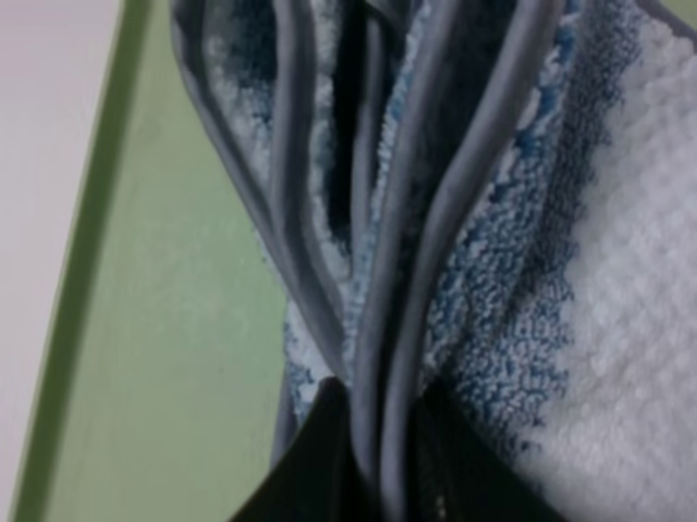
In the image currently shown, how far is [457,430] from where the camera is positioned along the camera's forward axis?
9.9 cm

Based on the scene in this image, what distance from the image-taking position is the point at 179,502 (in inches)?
9.22

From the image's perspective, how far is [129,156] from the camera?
0.262m

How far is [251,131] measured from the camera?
117 millimetres

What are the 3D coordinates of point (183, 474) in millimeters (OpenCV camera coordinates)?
(-60, 74, 236)

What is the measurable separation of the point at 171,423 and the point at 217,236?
0.070 meters

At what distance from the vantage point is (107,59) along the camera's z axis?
0.896 feet

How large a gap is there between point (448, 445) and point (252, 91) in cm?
6.9

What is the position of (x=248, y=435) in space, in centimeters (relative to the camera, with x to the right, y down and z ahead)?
(-3.7, 6.0, 23.5)

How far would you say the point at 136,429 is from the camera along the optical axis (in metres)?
0.241

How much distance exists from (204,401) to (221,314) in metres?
0.032

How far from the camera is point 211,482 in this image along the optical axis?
234 mm

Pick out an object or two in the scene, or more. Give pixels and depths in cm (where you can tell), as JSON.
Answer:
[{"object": "tray", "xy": [164, 327], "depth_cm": 24.6}, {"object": "towel", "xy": [512, 283]}]

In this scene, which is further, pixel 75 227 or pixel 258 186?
pixel 75 227

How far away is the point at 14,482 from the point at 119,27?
182 mm

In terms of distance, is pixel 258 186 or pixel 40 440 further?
pixel 40 440

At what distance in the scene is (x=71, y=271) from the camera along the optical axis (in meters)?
0.256
